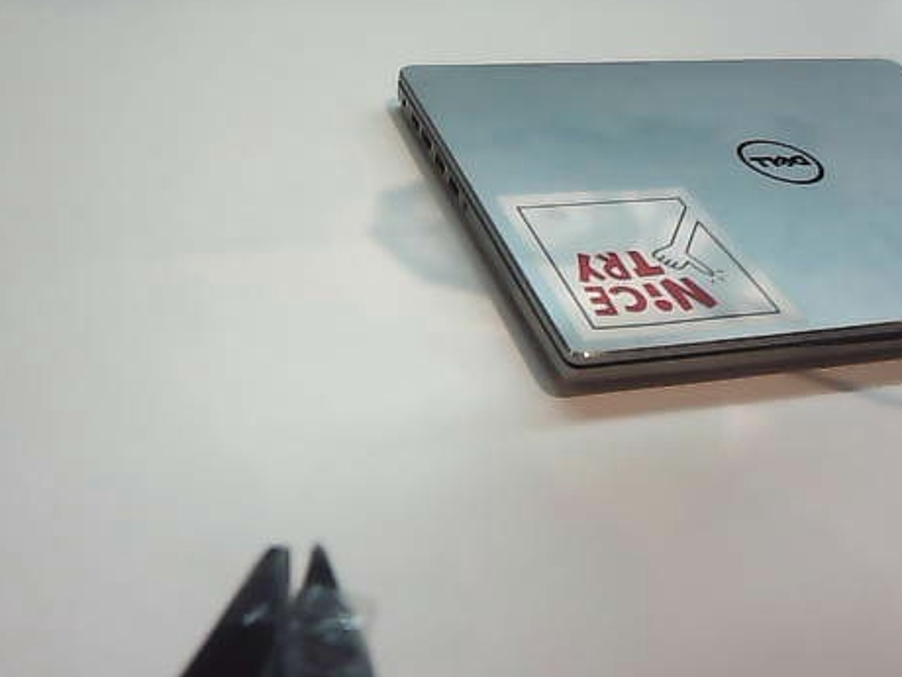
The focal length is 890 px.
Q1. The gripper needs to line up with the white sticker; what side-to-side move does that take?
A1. right: 10.7 centimeters

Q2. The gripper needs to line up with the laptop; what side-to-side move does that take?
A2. right: 13.4 centimeters

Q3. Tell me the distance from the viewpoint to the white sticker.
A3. 35.1 centimeters

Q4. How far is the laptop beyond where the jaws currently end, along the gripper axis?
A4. 26.8 centimeters

